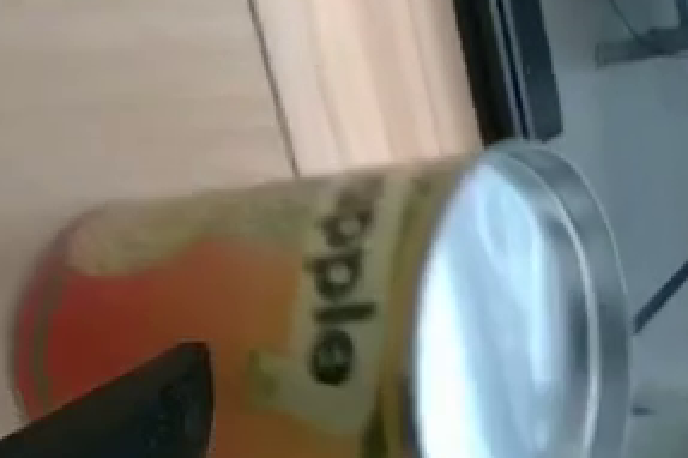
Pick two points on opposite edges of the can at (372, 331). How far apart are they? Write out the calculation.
Actual size ≈ 11.9 cm
Opposite edges: (54, 243), (629, 402)
Size in pixels = √((629 − 54)² + (402 − 243)²) = 597 px
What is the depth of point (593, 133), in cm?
253.3
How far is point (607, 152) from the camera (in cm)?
261.4
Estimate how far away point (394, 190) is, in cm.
10.9
